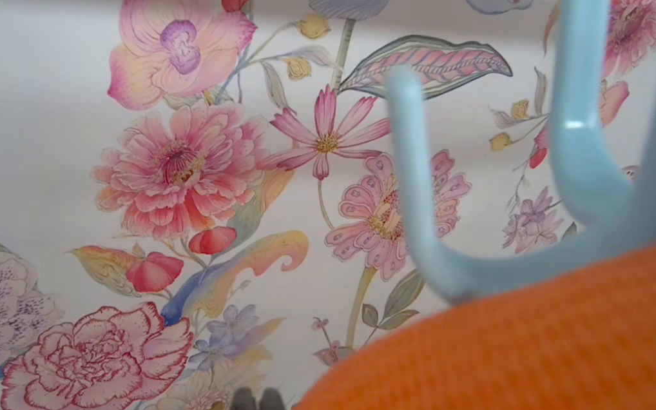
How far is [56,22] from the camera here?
0.681 feet

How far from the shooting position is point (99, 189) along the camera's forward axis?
270mm

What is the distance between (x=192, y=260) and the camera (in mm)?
340

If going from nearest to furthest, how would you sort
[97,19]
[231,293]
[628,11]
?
[97,19] → [231,293] → [628,11]

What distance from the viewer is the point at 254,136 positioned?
1.006ft

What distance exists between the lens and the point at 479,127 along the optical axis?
0.415 m

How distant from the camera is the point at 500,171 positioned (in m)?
0.462

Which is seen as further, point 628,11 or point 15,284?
point 628,11

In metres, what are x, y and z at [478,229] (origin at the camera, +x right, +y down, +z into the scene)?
(0.157, 0.023, 0.502)

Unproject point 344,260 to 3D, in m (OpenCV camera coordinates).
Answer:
(0.012, 0.048, 0.428)

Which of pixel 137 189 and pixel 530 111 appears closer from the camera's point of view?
pixel 137 189

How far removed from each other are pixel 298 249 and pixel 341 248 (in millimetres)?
48

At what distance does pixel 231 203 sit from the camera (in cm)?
32.8

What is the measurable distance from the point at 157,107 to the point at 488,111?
28.9cm

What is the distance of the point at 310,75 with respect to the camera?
0.991ft

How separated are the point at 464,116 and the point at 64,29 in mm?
320

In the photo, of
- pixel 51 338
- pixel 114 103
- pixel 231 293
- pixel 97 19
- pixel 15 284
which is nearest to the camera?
pixel 97 19

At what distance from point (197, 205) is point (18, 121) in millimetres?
129

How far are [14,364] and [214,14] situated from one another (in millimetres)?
290

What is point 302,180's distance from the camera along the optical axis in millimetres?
350

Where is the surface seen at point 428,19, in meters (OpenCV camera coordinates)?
(0.071, -0.129, 0.326)

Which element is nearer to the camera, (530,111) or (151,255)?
(151,255)

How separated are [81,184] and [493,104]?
13.53 inches
